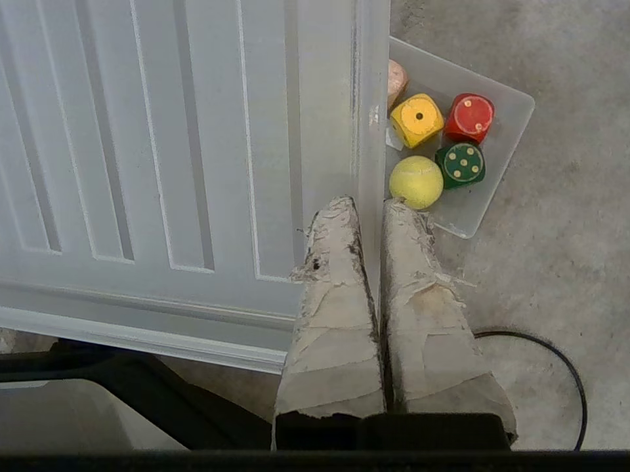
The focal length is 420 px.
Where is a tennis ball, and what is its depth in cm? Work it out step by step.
Pixel: (415, 181)
Endpoints: (394, 167), (440, 196)
Size in the image = √((440 - 394)² + (196 - 167)²) = 54 px
True size ≈ 6.5 cm
Depth = focal length × true size / size in the image = 420 × 6.5 / 54 = 50.6 cm
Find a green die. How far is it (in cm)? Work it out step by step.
Pixel: (461, 164)
Endpoints: (441, 171), (483, 157)
Size in the image = √((483 - 441)² + (171 - 157)²) = 44 px
True size ≈ 5.2 cm
Depth = focal length × true size / size in the image = 420 × 5.2 / 44 = 49.6 cm
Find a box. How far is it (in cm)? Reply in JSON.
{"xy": [501, 164], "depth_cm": 48.0}
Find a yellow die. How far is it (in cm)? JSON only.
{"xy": [417, 119], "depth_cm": 50.5}
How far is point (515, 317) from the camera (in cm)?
55.1
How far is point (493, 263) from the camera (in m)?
0.55
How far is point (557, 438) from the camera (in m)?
0.55
